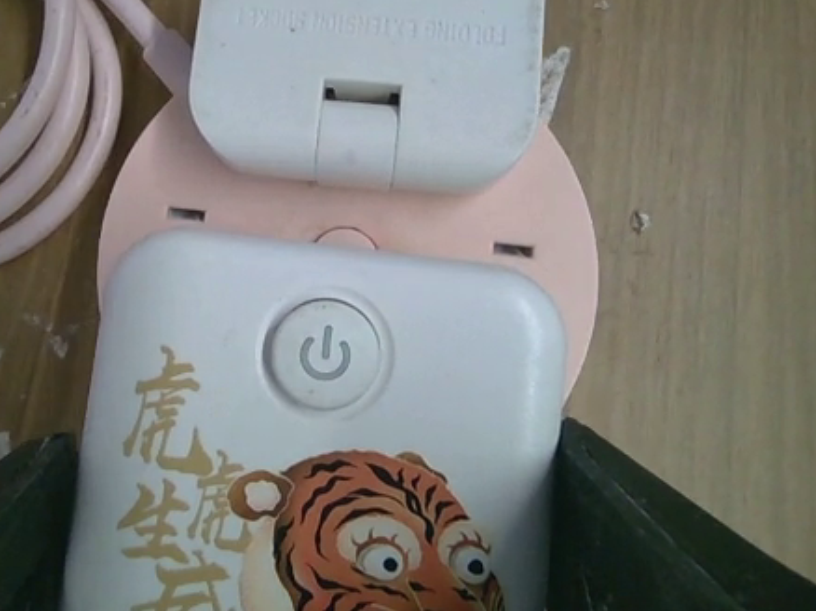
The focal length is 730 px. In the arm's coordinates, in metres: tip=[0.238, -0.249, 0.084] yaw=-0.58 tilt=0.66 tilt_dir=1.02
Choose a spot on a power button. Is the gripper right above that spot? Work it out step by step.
Power button: at (326, 347)
Where the gripper would land: (306, 478)
Error right in the picture ≈ 0.003 m
Error up in the picture ≈ 0.016 m
Picture right, in the arm's axes = (cos(yaw), sin(yaw)) = (cos(-0.58), sin(-0.58)) = (0.836, -0.548)
Picture up, in the arm's axes = (-sin(yaw), cos(yaw)) = (0.548, 0.836)
Move = error right * picture right + error up * picture up = 0.003 * (0.836, -0.548) + 0.016 * (0.548, 0.836) = (0.011, 0.012) m
New position = tip + move = (0.238, -0.249) + (0.011, 0.012) = (0.249, -0.237) m
Length of the move = sqrt(0.011^2 + 0.012^2) = 0.016 m
Lined up (within 0.02 m)? 0.016 < 0.02, so yes
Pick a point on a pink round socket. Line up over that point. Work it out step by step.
Pink round socket: at (530, 226)
Where the gripper would land: (306, 478)
Error right in the picture ≈ 0.044 m
Error up in the picture ≈ 0.042 m
Picture right, in the arm's axes = (cos(yaw), sin(yaw)) = (cos(-0.58), sin(-0.58)) = (0.836, -0.548)
Picture up, in the arm's axes = (-sin(yaw), cos(yaw)) = (0.548, 0.836)
Move = error right * picture right + error up * picture up = 0.044 * (0.836, -0.548) + 0.042 * (0.548, 0.836) = (0.060, 0.011) m
New position = tip + move = (0.238, -0.249) + (0.060, 0.011) = (0.298, -0.238) m
Length of the move = sqrt(0.060^2 + 0.011^2) = 0.061 m
Lined up before moving (within 0.02 m)? 0.061 >= 0.02, so no
